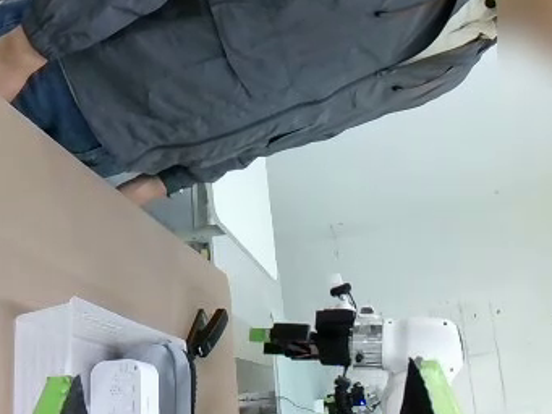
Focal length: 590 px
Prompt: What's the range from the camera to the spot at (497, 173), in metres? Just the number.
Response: 3.38

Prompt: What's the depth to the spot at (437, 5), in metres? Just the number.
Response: 0.69

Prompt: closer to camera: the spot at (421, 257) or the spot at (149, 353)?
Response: spot at (149, 353)

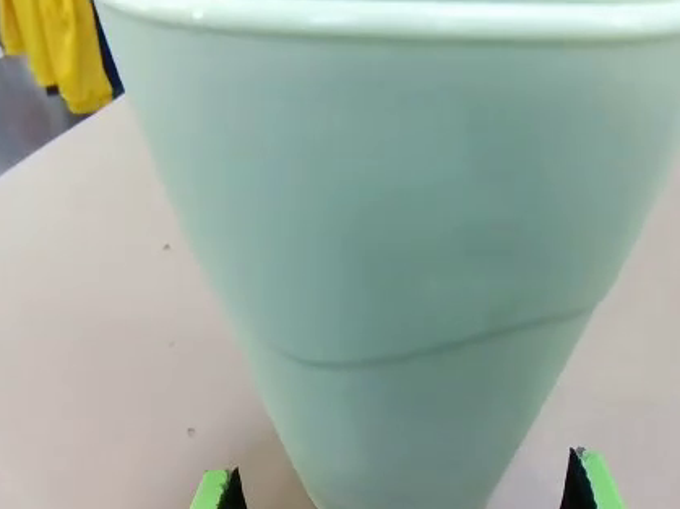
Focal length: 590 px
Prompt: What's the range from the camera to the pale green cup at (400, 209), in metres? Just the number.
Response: 0.06

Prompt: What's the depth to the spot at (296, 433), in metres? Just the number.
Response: 0.12

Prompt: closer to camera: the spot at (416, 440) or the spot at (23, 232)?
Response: spot at (416, 440)

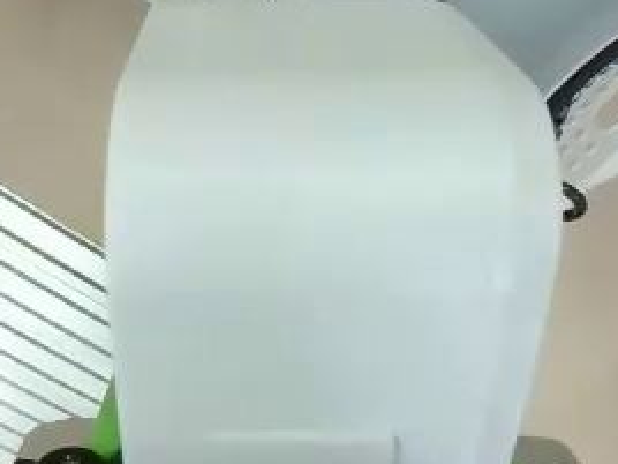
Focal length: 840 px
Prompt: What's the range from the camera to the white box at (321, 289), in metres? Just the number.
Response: 0.08

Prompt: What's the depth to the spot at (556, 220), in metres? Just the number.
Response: 0.08

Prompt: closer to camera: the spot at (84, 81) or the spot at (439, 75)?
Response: spot at (439, 75)

